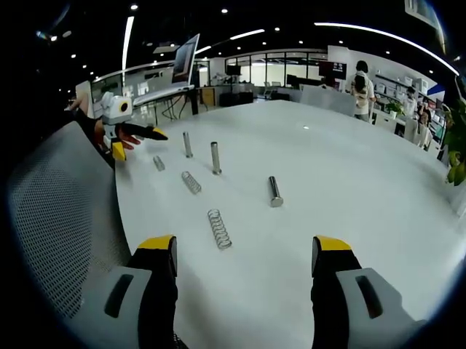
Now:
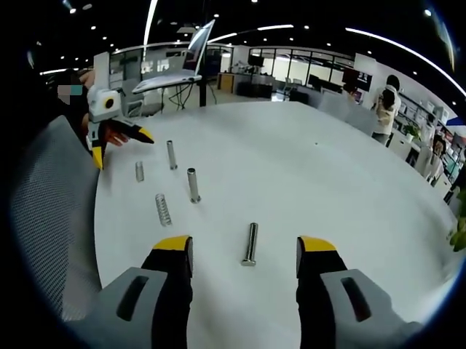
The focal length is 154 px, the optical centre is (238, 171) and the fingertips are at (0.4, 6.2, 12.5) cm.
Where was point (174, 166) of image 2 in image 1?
[190, 154]
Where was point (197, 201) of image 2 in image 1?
[219, 172]
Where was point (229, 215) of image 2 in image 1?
[249, 179]
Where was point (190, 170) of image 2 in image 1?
[213, 143]
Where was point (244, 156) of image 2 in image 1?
[247, 142]
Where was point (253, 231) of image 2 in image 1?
[273, 183]
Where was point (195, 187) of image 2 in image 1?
[217, 158]
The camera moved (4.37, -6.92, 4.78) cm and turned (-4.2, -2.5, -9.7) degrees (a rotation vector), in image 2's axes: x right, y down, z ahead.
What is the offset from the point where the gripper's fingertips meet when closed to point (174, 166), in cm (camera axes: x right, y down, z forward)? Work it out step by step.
Match in image 1: (190, 154)
Lens distortion: small
Without the rotation = (190, 154) rotated by (4.2, 2.5, 9.7) degrees = (201, 135)
Disparity in y = 135 - 166 = -31 px
Pixels from centre = 135 - 171 = -36 px
Depth = (focal length * move down - pixels from centre * move ahead) / disparity = (154 * (-6.92) - (-36) * 4.78) / (-31) = (-1065.68 - (-172.08)) / (-31) = -893.6 / (-31) = 28.8 cm
Right of the camera: about -12.8 cm
Down from the camera: about -1.2 cm
From the fingertips = (right, down, depth) - fingertips = (-12.8, -1.2, 28.8) - (0.4, 6.2, 12.5) = (-13.2, -7.4, 16.3) cm
Would the fingertips close on that exact spot? no
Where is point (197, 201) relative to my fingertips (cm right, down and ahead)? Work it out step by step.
Match in image 1: (219, 172)
Lens distortion: small
Without the rotation = (219, 172) rotated by (4.2, 2.5, 9.7) degrees = (227, 158)
Disparity in y = 158 - 201 = -43 px
Pixels from centre = 158 - 171 = -13 px
Depth = (focal length * move down - pixels from centre * move ahead) / disparity = (154 * (-6.92) - (-13) * 4.78) / (-43) = (-1065.68 - (-62.14)) / (-43) = -1003.54 / (-43) = 23.3 cm
Right of the camera: about -6.4 cm
Down from the camera: about 4.6 cm
From the fingertips = (right, down, depth) - fingertips = (-6.4, 4.6, 23.3) - (0.4, 6.2, 12.5) = (-6.8, -1.6, 10.8) cm
Would the fingertips close on that exact spot? no
